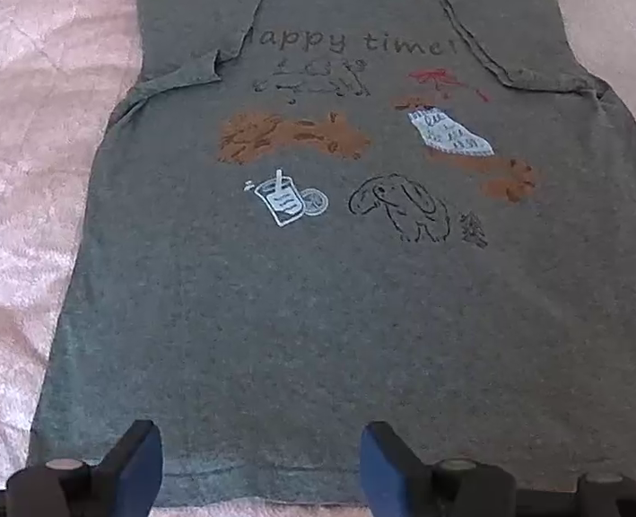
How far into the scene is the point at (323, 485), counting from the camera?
36.2 cm
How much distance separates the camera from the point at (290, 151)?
50.5 cm
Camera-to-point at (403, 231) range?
46.1 cm
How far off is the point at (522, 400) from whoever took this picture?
40.1 cm
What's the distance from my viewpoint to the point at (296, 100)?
54.5 cm
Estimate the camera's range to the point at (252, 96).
54.6 cm
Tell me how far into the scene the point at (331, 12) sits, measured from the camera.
61.5 cm
